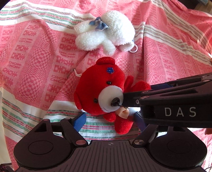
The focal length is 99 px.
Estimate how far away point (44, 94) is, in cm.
14.3
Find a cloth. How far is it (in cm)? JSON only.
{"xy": [39, 59], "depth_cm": 14.1}
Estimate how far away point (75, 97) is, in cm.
13.3
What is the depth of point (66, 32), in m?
0.176
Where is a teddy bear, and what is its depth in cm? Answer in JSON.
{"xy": [104, 92], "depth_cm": 11.9}
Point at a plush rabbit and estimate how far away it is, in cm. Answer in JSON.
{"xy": [106, 33], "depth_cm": 15.7}
